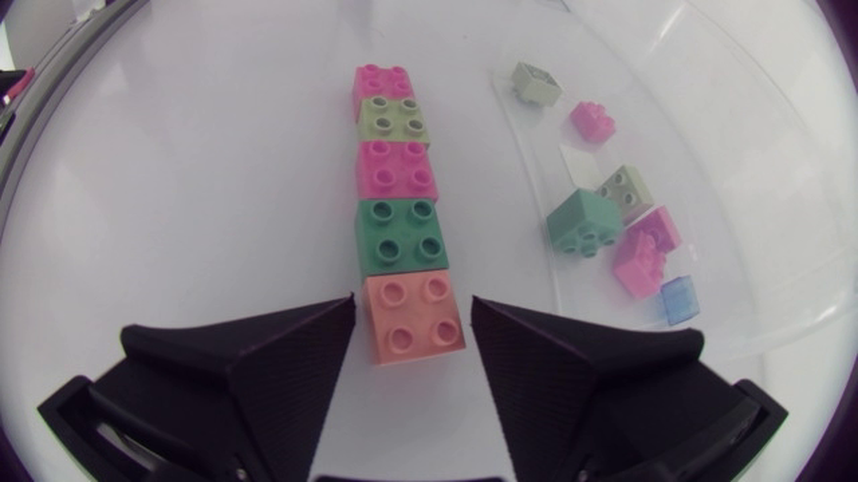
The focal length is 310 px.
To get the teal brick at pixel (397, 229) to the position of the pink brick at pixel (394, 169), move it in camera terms 0.2 cm to the left, 2.6 cm up and 1.5 cm forward.
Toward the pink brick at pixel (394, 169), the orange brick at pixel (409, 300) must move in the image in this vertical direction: up.
